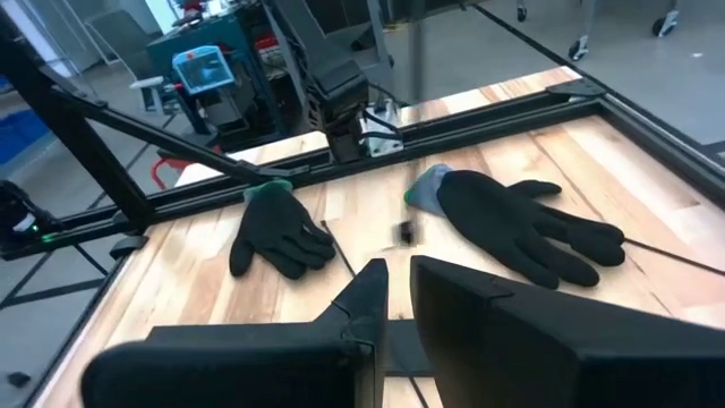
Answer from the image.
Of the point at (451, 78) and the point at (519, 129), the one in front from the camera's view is the point at (519, 129).
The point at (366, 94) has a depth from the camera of 1.7ft.
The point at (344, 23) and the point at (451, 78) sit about 3.6ft from each other.
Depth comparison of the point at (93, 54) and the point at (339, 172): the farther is the point at (93, 54).
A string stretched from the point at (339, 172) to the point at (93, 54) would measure 17.2ft.
